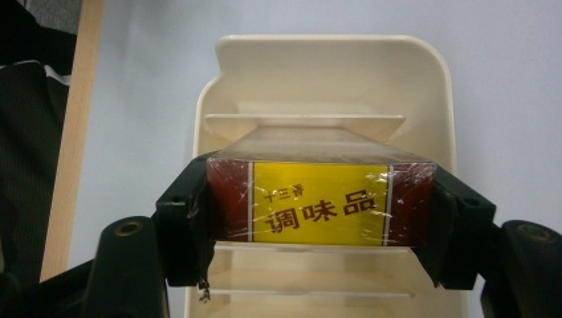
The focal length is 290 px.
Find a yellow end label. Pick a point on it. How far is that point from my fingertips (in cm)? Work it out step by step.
Where the fingertips would meet: at (303, 175), depth ≈ 11.2 cm
Yellow end label: at (318, 202), depth ≈ 6.4 cm
Forward = object depth − fingertip depth = 6.4 − 11.2 = -4.8 cm
Right of the fingertips ≈ 0.0 cm
Down from the fingertips ≈ 0.3 cm
Straight-line distance = √(forward² + right² + down²) = √((-4.8)² + 0.0² + 0.3²) = 4.8 cm
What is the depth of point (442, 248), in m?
0.068
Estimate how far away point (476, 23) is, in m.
0.250
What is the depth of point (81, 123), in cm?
26.1
